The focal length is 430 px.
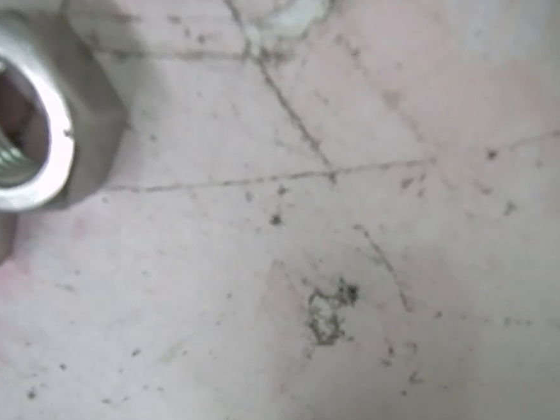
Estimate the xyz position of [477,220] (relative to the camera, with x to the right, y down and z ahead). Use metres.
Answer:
(0.032, 0.002, 0.068)

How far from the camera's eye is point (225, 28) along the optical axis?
65mm

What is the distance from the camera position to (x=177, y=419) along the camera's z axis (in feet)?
0.28

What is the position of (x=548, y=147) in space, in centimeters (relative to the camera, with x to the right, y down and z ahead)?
(4.1, -0.9, 6.4)

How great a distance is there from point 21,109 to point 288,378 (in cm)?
6.1

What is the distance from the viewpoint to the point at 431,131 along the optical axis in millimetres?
66

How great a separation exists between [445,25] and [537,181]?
26 millimetres

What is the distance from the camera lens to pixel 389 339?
0.248 feet

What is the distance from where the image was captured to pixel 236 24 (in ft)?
0.21

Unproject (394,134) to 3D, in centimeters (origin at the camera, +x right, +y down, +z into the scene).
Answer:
(1.8, -1.0, 6.6)

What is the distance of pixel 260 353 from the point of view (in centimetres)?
7.9

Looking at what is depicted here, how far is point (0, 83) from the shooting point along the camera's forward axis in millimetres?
69

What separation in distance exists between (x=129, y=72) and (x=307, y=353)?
0.172ft

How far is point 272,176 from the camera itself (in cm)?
7.0

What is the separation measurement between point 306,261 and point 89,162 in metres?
0.04

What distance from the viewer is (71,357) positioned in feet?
0.28

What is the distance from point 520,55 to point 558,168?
17 millimetres

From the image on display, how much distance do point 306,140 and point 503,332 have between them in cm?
4.7
